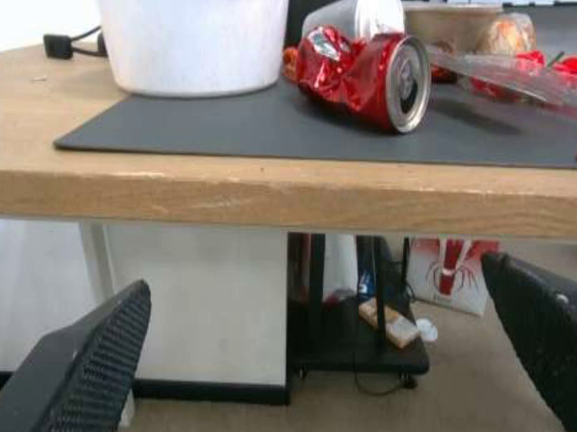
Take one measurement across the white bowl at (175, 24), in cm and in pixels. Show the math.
Actual size ≈ 18.2 cm
Opposite edges: (103, 32), (287, 14)
Size in pixels = √((287 − 103)² + (32 − 14)²) = 185 px
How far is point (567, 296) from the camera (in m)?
0.091
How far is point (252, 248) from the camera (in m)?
0.976
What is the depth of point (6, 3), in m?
0.801
